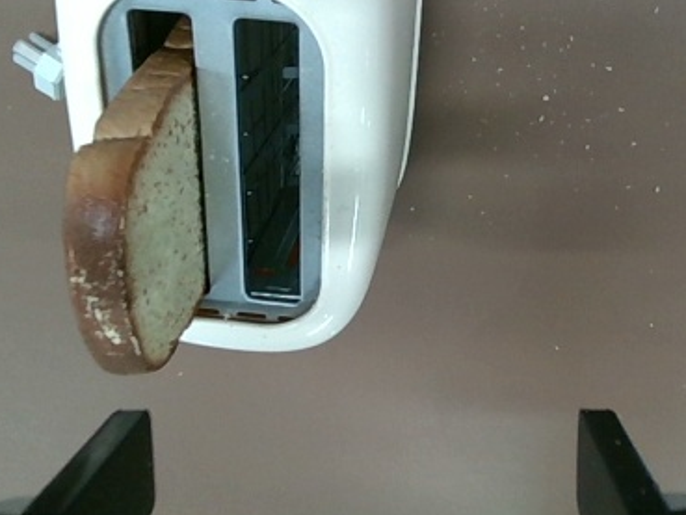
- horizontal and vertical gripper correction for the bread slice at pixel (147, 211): 0.080 m to the left and 0.035 m up
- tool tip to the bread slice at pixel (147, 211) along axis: 0.084 m
